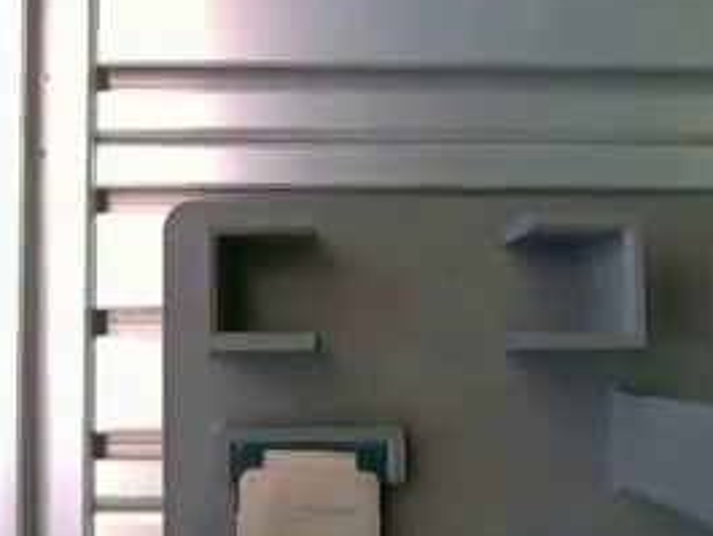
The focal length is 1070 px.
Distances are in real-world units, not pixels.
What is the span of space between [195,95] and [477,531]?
0.549 feet

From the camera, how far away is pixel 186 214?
340mm

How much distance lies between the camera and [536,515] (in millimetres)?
341

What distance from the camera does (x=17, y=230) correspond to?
340mm

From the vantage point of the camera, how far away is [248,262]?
1.116 feet

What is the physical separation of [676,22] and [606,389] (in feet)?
0.40

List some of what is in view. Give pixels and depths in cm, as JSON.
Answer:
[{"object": "grey holder", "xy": [507, 453], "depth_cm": 34.1}, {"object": "cpu", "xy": [310, 534], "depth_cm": 31.9}]

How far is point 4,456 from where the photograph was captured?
336mm

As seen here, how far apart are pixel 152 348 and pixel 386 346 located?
0.07 meters

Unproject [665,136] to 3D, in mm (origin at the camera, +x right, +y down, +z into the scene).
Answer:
(101, -43, 358)

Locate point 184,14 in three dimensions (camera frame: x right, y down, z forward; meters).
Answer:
(-0.057, -0.083, 0.350)

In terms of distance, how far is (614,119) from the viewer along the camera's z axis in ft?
1.17

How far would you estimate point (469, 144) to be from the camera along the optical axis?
1.159 feet

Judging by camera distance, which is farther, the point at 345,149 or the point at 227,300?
the point at 345,149

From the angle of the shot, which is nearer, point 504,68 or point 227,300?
point 227,300

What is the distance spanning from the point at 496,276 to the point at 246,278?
8.0 centimetres

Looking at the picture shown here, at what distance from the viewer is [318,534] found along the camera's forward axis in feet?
1.05
